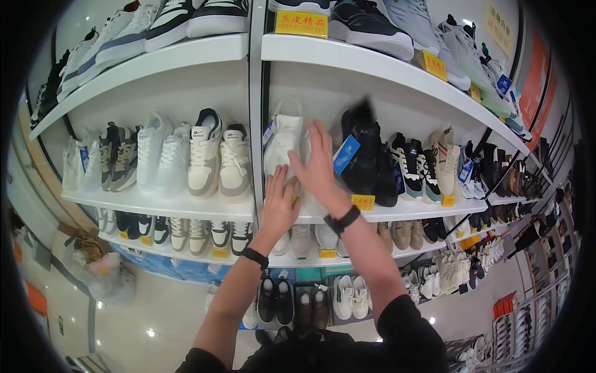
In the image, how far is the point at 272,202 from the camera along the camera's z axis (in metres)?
0.45

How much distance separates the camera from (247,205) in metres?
0.49

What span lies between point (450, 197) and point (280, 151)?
0.65m

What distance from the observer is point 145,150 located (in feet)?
1.43

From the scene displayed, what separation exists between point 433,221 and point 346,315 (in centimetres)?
74.5

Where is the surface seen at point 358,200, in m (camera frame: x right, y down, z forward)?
(0.173, 0.036, 0.509)

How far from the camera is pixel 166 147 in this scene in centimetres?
47.3

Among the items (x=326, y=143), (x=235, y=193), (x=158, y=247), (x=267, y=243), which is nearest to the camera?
(x=326, y=143)

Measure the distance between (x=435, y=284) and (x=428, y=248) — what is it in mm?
385

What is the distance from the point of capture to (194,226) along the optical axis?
732 millimetres

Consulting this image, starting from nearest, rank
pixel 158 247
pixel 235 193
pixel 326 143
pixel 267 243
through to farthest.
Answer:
pixel 326 143
pixel 267 243
pixel 235 193
pixel 158 247

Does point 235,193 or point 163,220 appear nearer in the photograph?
point 235,193

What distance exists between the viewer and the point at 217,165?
1.664 feet

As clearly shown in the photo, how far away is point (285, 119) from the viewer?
41.5 cm

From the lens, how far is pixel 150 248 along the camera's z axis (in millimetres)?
727

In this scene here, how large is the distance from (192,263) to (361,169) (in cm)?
97.4

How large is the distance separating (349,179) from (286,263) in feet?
1.68

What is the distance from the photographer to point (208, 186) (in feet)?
1.56

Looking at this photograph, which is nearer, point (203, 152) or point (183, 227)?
point (203, 152)

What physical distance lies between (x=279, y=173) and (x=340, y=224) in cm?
18.6

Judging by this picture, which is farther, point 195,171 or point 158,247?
point 158,247

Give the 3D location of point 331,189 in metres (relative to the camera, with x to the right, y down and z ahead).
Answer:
(0.071, 0.005, 0.373)

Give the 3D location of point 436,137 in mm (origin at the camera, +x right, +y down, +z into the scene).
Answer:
(570, -202, 600)
